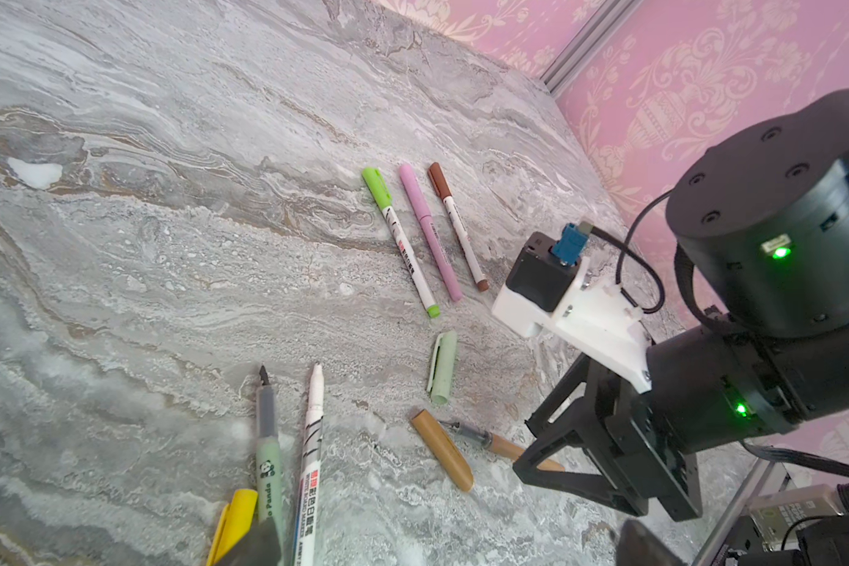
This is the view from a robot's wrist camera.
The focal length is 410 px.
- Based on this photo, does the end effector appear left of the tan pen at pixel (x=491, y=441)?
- yes
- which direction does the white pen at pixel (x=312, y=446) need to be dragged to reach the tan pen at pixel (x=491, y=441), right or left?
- right
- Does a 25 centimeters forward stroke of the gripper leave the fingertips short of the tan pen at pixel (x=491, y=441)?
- no
